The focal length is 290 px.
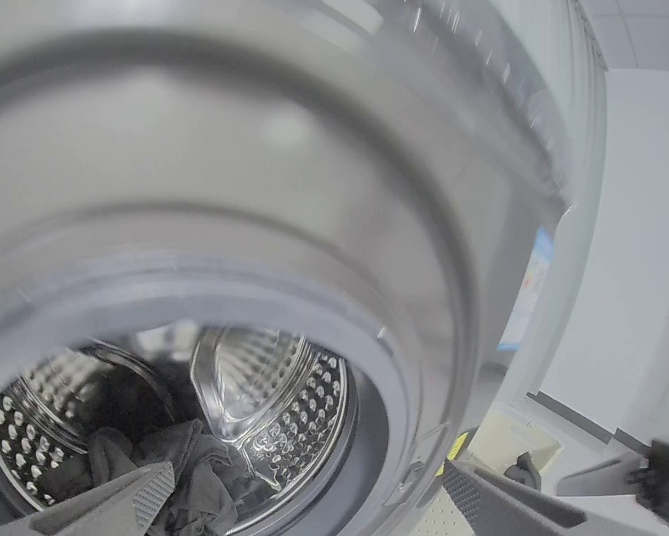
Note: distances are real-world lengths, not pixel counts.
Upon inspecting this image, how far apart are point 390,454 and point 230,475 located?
220 millimetres

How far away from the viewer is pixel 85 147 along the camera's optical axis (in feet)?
0.225

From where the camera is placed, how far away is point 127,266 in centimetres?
8.3

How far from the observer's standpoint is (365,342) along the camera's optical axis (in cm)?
14.7

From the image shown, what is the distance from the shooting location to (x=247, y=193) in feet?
0.337

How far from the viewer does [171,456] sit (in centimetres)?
26.0

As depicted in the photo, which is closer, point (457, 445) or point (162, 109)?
point (162, 109)

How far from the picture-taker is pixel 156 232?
89 mm

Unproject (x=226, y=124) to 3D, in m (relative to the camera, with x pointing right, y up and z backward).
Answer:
(-0.036, 0.051, -0.091)

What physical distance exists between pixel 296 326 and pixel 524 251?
20.6 cm

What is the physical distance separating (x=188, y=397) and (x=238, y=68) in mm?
431

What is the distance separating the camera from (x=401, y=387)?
0.584 feet

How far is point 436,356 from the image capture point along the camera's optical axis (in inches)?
7.64

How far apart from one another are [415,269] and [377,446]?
0.142 metres

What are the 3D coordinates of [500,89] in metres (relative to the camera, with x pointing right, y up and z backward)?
(0.097, 0.107, -0.145)

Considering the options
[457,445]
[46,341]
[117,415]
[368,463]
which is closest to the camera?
[46,341]
